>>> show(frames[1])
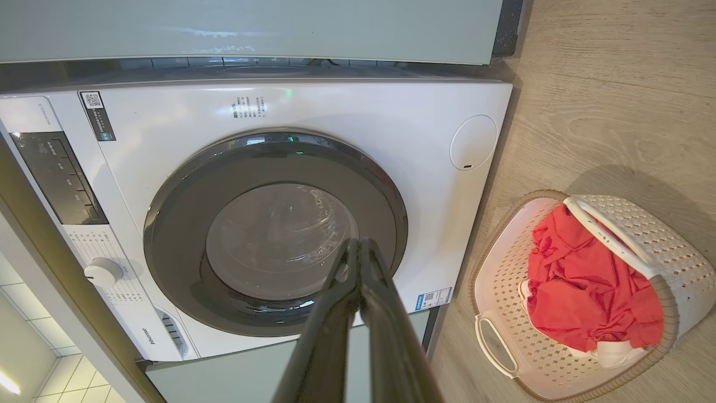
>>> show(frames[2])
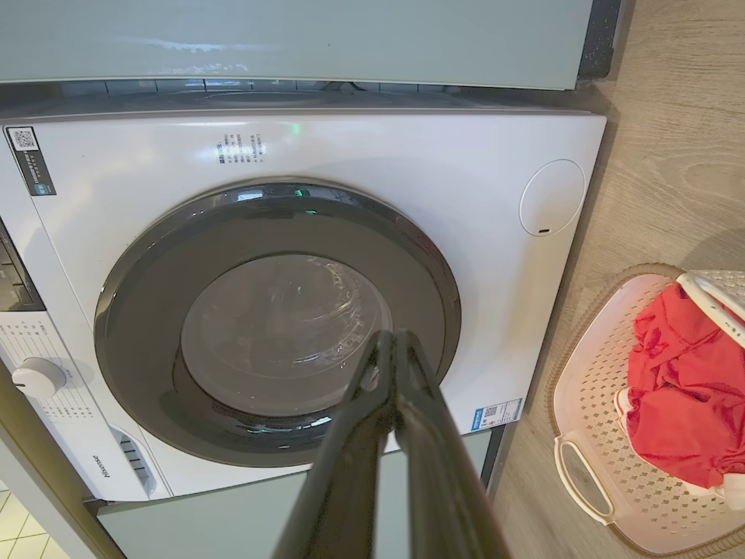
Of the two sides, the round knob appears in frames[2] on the left.
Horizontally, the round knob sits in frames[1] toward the left.
